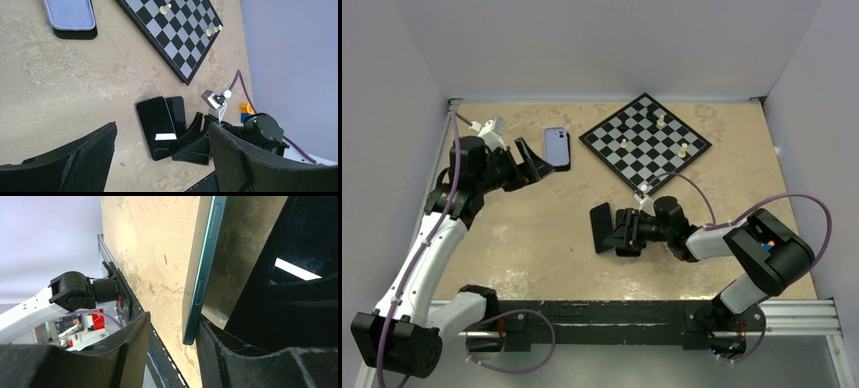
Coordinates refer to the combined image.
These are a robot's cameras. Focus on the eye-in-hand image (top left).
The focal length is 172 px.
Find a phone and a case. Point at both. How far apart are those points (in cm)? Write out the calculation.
Phone: at (156, 127), depth ≈ 41.2 cm
Case: at (69, 14), depth ≈ 30.9 cm
Difference in the image plane ≈ 26.8 cm
Depth difference = 41.2 - 30.9 = 10.3 cm
Straight-line distance = sqrt(difference in the image plane^2 + depth difference^2) = sqrt(26.8^2 + 10.3^2) = 28.7 cm
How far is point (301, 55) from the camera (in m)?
0.67
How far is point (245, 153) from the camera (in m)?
0.08
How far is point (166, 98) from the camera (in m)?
0.46
